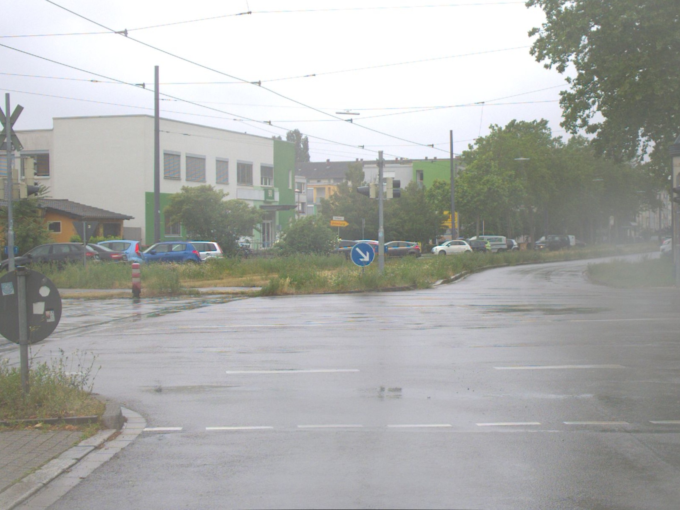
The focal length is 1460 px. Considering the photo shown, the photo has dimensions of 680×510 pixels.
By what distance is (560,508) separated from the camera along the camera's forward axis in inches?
315

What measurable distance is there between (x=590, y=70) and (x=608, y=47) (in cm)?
476

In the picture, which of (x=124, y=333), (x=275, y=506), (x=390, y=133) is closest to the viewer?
(x=275, y=506)

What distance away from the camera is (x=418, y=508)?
26.2ft

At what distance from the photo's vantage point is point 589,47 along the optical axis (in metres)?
50.2

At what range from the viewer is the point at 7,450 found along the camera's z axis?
9.83m

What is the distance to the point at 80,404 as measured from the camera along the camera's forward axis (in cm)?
1155

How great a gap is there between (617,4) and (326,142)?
18.6 meters

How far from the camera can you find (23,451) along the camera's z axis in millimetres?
10011

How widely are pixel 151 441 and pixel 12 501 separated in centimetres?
232

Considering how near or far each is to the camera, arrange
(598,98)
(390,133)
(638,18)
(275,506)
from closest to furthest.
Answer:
(275,506) → (390,133) → (638,18) → (598,98)

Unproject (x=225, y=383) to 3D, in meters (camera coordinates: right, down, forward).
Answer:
(-1.13, 1.27, 14.43)

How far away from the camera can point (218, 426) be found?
11.3 metres

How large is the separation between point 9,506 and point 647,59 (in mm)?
43685

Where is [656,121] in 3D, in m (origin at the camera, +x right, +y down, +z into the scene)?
(12.53, -5.24, 57.56)

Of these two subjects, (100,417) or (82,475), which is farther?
(100,417)

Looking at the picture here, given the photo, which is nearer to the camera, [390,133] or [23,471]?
[23,471]

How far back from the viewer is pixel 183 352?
18.2 meters

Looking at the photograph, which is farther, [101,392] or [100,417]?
[101,392]

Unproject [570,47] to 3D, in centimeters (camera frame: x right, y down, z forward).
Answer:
(800, -714, 5043)

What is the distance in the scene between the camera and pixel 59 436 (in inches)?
416

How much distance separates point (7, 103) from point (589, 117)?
25036 millimetres

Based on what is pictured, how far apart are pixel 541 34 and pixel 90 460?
47454mm
